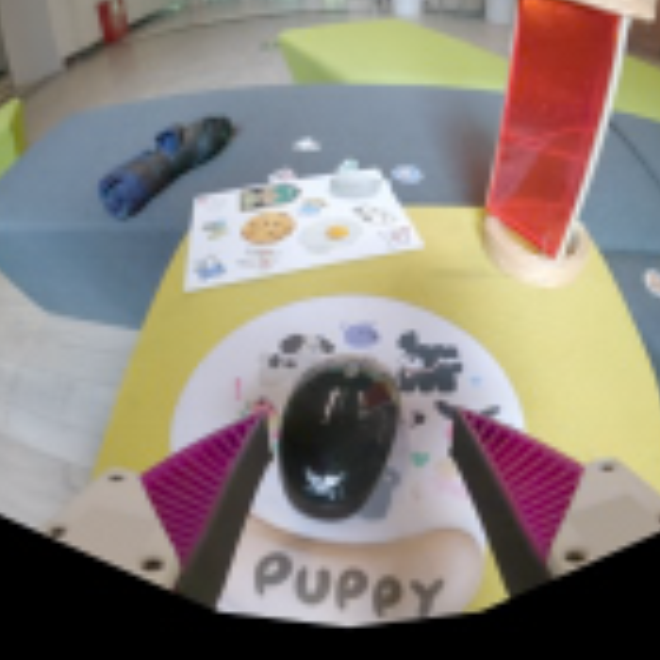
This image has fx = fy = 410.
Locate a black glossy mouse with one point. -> (x=337, y=440)
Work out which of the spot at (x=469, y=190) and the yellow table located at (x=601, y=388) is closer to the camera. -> The yellow table located at (x=601, y=388) is closer.
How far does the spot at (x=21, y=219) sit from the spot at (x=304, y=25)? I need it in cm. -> Somewhere around 339.3 cm.
